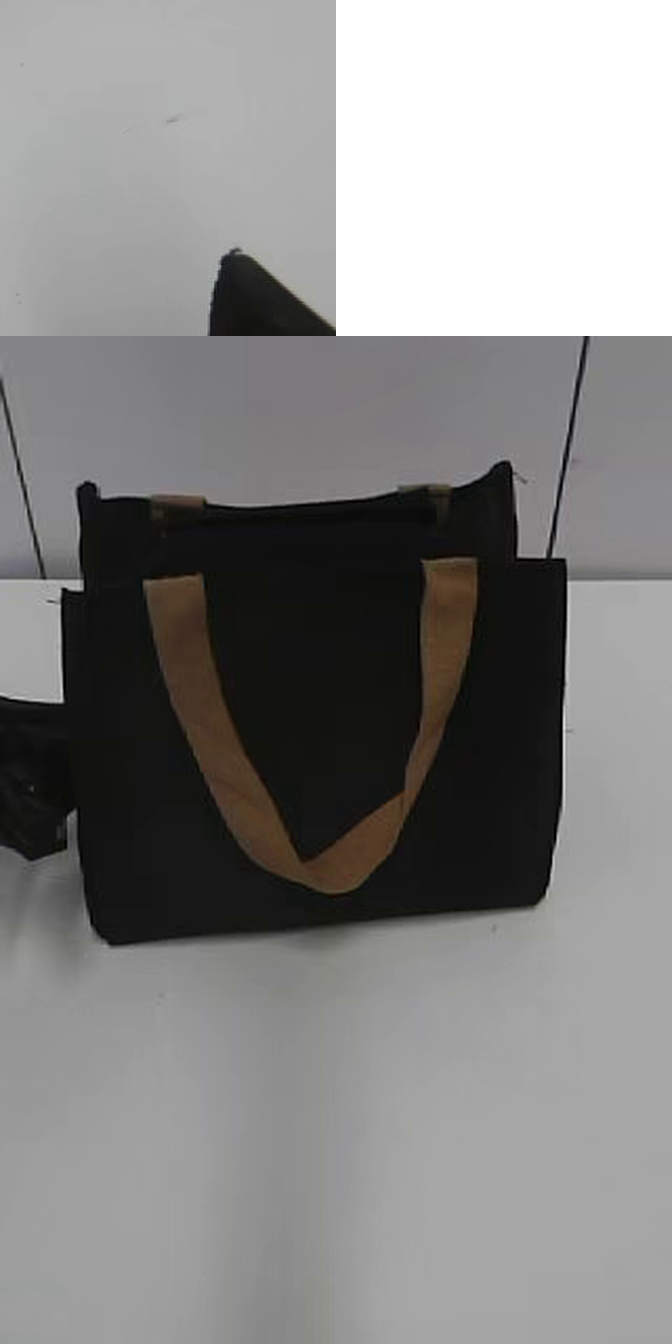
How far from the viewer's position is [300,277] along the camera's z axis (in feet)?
0.917

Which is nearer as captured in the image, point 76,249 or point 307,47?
point 76,249

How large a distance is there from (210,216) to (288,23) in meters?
0.121

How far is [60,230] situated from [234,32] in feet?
0.465

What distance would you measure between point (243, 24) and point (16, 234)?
163mm

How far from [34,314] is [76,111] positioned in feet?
0.339

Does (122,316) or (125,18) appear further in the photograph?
(125,18)

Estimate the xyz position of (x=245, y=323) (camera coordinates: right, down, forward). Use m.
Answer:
(0.012, 0.024, 0.103)

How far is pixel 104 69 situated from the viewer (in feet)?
1.089

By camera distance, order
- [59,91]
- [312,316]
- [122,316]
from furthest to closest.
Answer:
[59,91] > [122,316] > [312,316]

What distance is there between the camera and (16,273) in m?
0.273

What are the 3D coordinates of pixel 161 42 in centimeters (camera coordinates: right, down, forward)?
(-0.4, -6.5, 34.3)

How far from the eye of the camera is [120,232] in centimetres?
28.5

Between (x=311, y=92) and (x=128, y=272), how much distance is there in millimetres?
128

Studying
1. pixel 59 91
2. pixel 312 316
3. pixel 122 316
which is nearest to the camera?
pixel 312 316

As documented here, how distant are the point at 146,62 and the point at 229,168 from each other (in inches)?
2.87

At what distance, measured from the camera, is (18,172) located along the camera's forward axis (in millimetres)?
299

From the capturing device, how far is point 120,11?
353 mm

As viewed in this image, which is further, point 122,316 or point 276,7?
point 276,7

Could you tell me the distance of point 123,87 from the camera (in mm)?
326

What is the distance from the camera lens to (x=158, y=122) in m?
0.316

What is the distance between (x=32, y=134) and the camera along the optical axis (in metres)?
0.309

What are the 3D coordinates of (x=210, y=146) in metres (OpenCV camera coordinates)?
(0.020, -0.010, 0.311)
